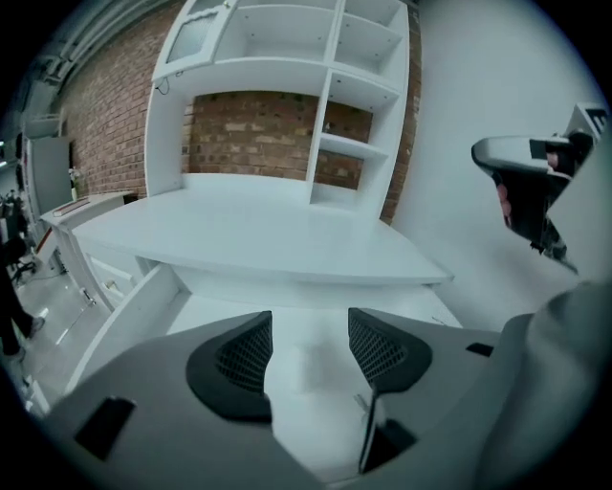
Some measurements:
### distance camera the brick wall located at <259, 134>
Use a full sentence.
The distance between the lens and the brick wall located at <259, 134> is 60.6cm.

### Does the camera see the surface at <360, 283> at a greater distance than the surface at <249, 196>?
no

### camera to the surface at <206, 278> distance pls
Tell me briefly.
The scene depth at the surface at <206, 278> is 23.6cm.

